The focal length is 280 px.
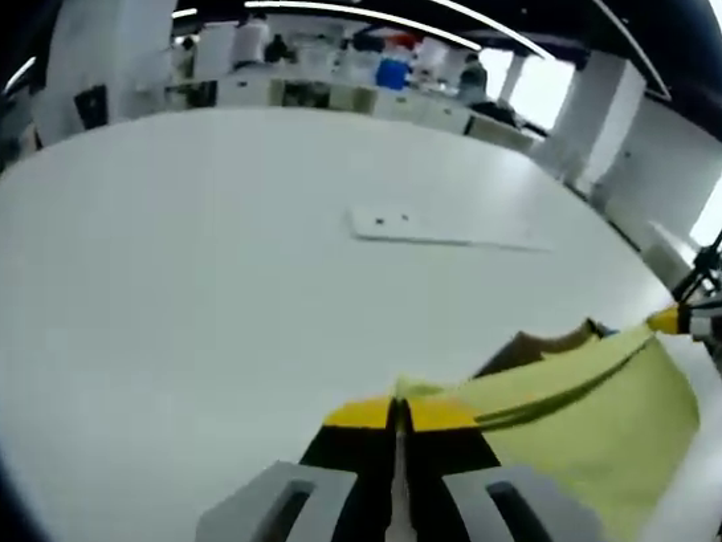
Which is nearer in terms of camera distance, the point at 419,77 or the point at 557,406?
the point at 557,406

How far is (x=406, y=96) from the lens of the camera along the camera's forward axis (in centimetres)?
176.7

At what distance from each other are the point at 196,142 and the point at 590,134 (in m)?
4.57

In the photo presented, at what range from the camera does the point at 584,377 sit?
14.9 cm

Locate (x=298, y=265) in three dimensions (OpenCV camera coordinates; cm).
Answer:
(-4.9, -0.4, 21.9)

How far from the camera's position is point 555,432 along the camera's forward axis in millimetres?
117

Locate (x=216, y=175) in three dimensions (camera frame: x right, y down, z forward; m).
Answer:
(-0.188, -0.121, 0.314)

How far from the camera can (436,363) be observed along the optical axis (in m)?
0.17

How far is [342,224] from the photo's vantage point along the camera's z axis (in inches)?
10.74

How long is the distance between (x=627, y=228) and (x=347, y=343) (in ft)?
16.06

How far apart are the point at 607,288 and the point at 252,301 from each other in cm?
44.3

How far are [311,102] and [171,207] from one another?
424.7 cm

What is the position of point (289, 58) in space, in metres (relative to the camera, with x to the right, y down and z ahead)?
(-1.328, -3.536, 3.652)

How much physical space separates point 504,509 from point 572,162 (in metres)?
2.71

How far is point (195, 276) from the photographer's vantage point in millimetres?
190

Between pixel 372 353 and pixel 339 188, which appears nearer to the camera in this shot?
pixel 372 353

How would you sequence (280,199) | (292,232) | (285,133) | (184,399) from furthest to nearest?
(285,133), (280,199), (292,232), (184,399)

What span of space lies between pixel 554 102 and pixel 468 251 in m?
5.36

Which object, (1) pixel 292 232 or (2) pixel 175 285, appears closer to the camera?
(2) pixel 175 285

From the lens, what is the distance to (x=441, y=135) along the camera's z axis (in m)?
0.72

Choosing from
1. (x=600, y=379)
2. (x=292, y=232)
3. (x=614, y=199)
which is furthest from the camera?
(x=614, y=199)

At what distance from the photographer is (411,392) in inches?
4.80

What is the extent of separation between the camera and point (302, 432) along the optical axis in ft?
0.41
